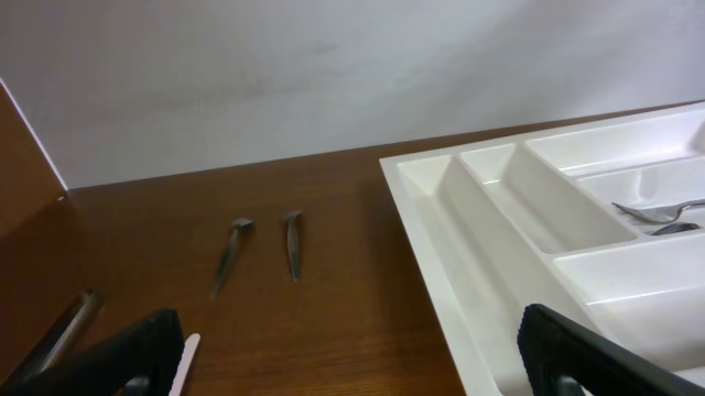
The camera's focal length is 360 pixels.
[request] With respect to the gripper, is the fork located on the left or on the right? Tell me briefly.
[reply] The answer is right.
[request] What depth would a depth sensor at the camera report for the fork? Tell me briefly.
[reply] Looks like 35.8cm.
